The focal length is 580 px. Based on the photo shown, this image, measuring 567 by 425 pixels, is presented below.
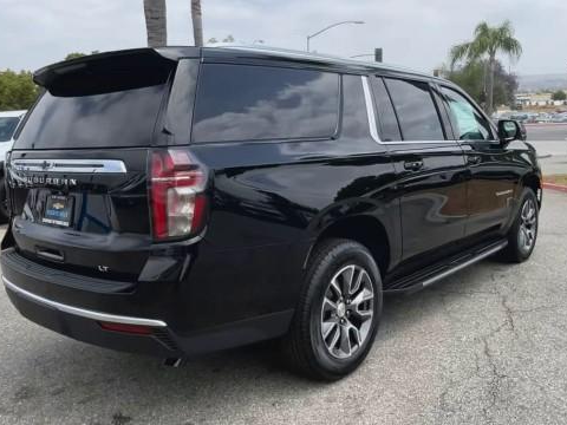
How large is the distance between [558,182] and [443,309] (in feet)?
31.9

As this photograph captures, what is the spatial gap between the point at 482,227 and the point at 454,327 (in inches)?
45.3

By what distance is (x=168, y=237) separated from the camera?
263 cm

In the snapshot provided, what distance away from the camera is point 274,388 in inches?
131

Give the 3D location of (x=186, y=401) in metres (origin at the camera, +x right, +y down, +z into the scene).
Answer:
(-0.54, 1.06, 3.21)

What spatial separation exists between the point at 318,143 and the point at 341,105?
1.42 ft

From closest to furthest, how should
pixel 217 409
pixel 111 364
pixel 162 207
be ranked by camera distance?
pixel 162 207
pixel 217 409
pixel 111 364

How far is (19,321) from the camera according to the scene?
14.8 ft

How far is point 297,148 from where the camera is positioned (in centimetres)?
315

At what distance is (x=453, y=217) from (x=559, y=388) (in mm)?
1558

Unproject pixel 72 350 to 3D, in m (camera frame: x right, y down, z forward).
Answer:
(-1.46, 0.95, 3.95)

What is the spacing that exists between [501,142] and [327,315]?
9.86ft

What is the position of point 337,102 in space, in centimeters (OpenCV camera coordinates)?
(33, -68, 356)

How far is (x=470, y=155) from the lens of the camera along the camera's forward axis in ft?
15.6

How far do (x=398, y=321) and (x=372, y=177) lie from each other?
1.37 metres

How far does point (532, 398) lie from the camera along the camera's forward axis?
3.18 m

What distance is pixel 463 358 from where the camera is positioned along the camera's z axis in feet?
12.2

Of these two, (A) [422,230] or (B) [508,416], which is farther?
(A) [422,230]

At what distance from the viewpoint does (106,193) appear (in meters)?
2.78

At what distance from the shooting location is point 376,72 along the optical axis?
399 centimetres

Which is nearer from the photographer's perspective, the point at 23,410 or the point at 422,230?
the point at 23,410

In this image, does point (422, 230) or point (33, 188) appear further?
point (422, 230)

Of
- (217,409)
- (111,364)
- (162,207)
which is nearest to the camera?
(162,207)
